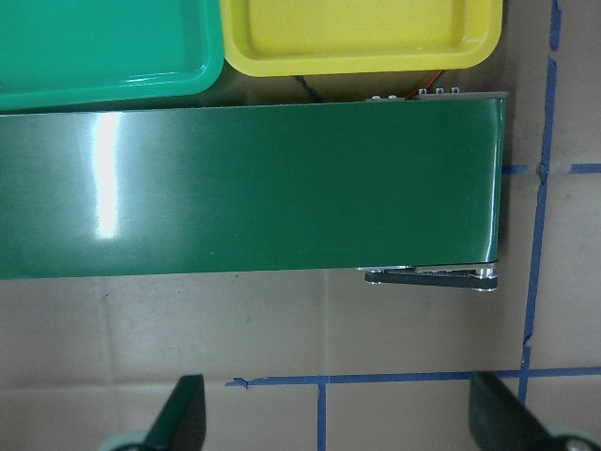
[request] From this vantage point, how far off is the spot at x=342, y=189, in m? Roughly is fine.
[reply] 0.39 meters
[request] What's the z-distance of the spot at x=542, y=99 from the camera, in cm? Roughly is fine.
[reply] 45 centimeters
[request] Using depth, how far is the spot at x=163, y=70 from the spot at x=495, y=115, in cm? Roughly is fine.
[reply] 32 centimeters
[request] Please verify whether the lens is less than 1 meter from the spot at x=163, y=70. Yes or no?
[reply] Yes
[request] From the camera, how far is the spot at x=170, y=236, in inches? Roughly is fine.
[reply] 16 inches
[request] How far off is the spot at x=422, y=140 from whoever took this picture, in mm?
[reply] 382 millimeters
